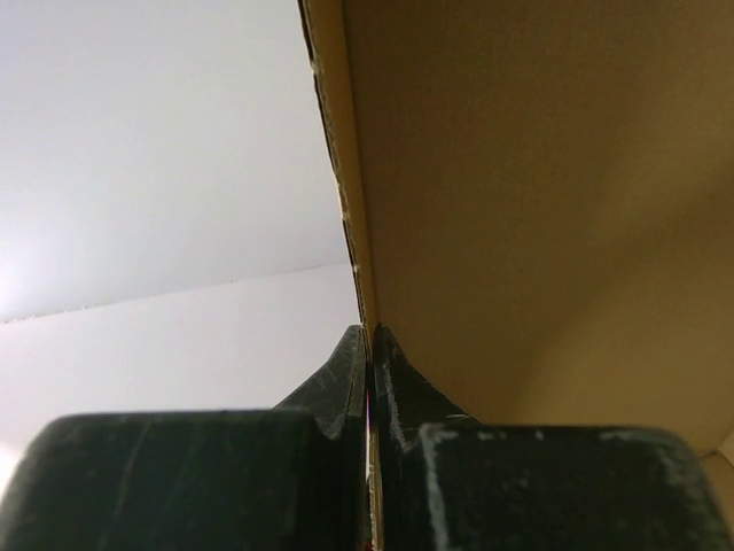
[request] What's the depth to point column 270, row 82?
[reply] 56.3 centimetres
[request] What's the depth to point column 426, row 194?
[reply] 14.3 centimetres
[request] What's the depth to point column 155, row 250?
[reply] 82.1 centimetres
[request] What's the depth to point column 55, row 265?
[reply] 80.1 centimetres
[request] What's the depth to point column 86, row 102?
[reply] 53.7 centimetres
